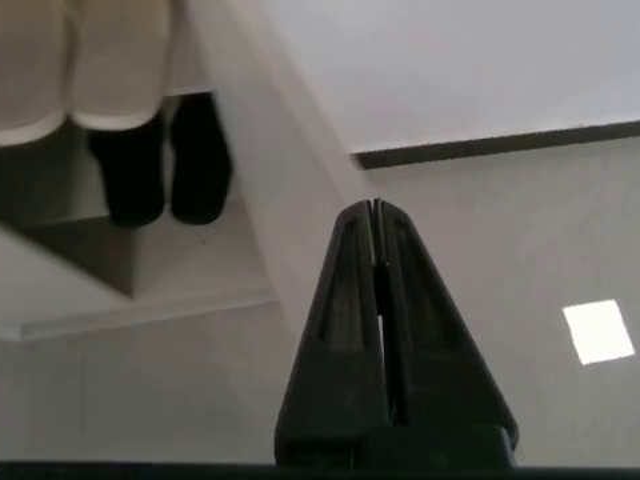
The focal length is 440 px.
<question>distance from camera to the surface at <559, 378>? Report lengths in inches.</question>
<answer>33.9 inches, roughly.</answer>
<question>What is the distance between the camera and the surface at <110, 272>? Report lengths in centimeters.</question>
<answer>81.4 centimeters, roughly.</answer>
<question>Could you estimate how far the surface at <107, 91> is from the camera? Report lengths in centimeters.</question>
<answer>40.0 centimeters.</answer>
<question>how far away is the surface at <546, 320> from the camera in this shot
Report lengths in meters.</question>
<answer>The depth is 0.898 meters.</answer>
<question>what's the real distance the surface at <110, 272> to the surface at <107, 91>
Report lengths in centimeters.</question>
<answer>49.5 centimeters</answer>
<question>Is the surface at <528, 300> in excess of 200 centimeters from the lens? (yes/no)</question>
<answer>no</answer>
